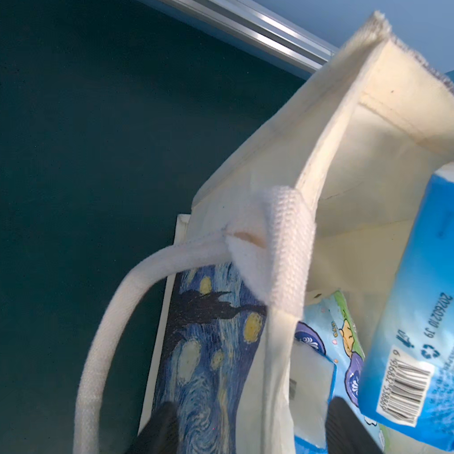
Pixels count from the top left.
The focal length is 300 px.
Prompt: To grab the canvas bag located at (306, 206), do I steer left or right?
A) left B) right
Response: B)

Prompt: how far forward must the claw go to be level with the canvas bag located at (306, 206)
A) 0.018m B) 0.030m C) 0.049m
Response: B)

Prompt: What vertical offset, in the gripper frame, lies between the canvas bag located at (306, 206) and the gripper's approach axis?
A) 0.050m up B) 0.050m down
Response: A)

